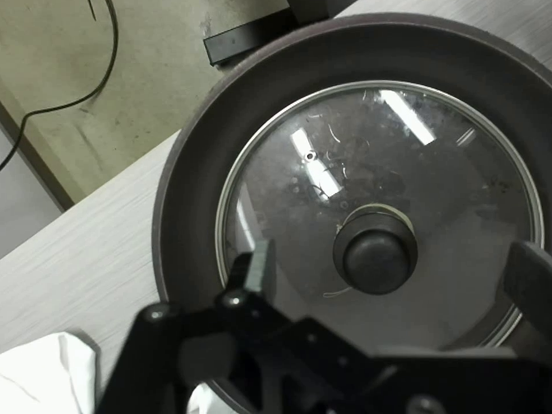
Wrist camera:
Operator: So how far away from us is the round black knob in this picture (inches)? Answer in a sentence.
Robot: The round black knob is at a depth of 10.8 inches.
Operator: Please work out how wide the round black knob is. Use inches. Answer in a sentence.
Robot: Measured across, the round black knob comes to 2.2 inches.
